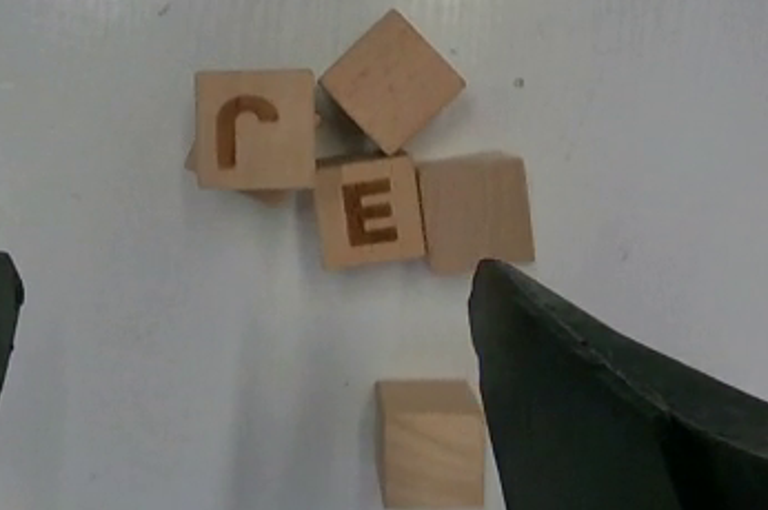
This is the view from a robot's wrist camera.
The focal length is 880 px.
1. How far do the arm's fingertips sit from the lone cube in m? Number only.
0.131
